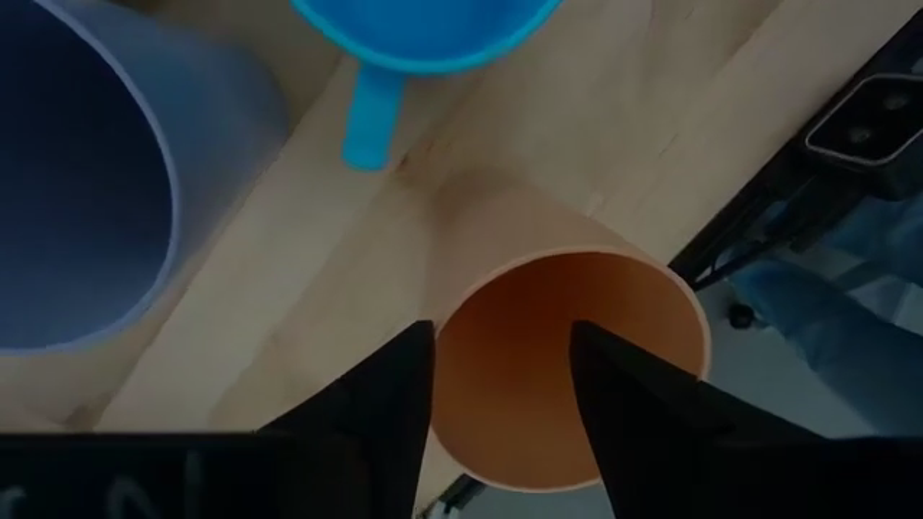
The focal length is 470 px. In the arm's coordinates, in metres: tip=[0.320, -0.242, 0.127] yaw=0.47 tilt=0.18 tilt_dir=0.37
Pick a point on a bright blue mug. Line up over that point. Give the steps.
Bright blue mug: pixel (398, 29)
Going straight down, the gripper lands at: (438, 205)
Error right in the picture ~ -0.016 m
Error up in the picture ~ 0.080 m
Picture right, in the arm's axes = (cos(yaw), sin(yaw)) = (cos(0.47), sin(0.47)) = (0.892, 0.453)
Picture up, in the arm's axes = (-sin(yaw), cos(yaw)) = (-0.453, 0.892)
Move = error right * picture right + error up * picture up = -0.016 * (0.892, 0.453) + 0.080 * (-0.453, 0.892) = (-0.051, 0.064) m
Target = tip + move = (0.320, -0.242) + (-0.051, 0.064) = (0.269, -0.178) m
Length of the move = sqrt((-0.051)**2 + 0.064**2) = 0.082 m
Already lined up (within 0.02 m)? 0.082 >= 0.02, so no
